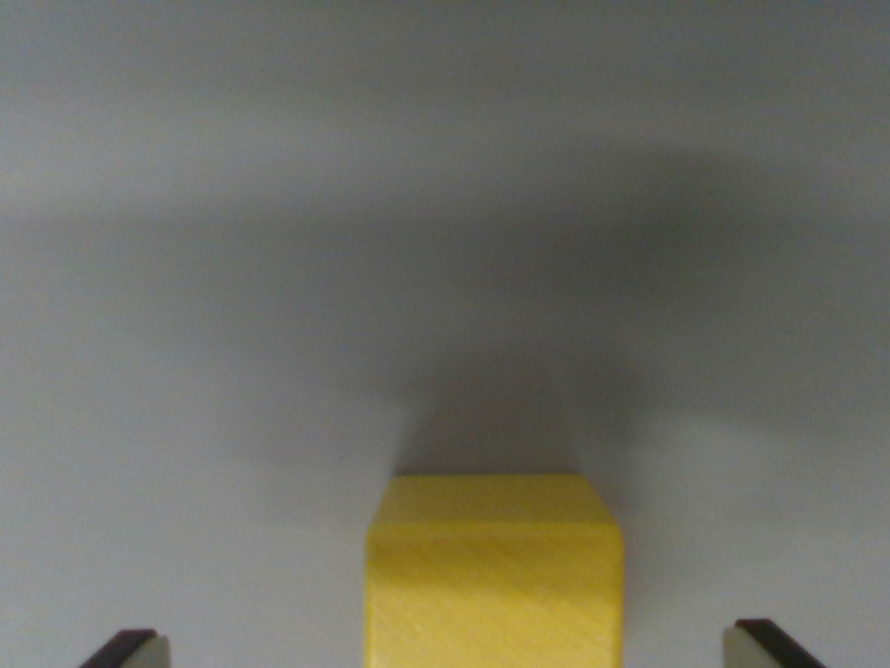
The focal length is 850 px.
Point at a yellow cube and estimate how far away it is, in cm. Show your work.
Position in the image: (492, 569)
Edge pixels: (366, 571), (622, 571)
Span in the image = 622 - 366 = 256 px
Actual span: about 4.3 cm
Distance = focal length * actual span / span in the image = 850 * 4.3 / 256 = 14.3 cm
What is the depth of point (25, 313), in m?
0.18
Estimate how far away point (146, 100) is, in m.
0.18
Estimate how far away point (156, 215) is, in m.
0.18
